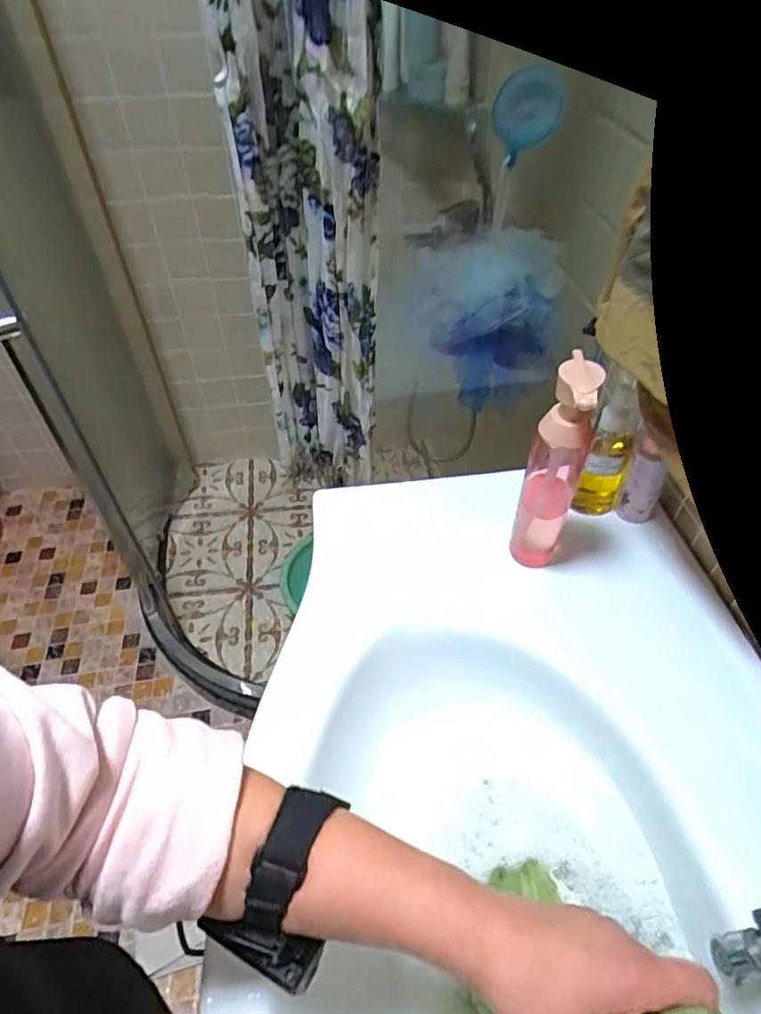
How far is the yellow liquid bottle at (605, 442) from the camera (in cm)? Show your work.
Edges: (628, 376), (591, 515)
Actual size ≈ 16.1 cm
Apparent size = √((628 - 591)² + (515 - 376)²) = 144 px
Focal length ≈ 580 px
Distance = focal length · actual size / apparent size = 580 · 16.1 / 144 = 64.8 cm
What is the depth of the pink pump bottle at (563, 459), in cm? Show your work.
Edges: (582, 352), (520, 565)
Actual size ≈ 21.4 cm
Apparent size = √((582 - 520)² + (565 - 352)²) = 222 px
Distance = focal length · actual size / apparent size = 580 · 21.4 / 222 = 55.9 cm
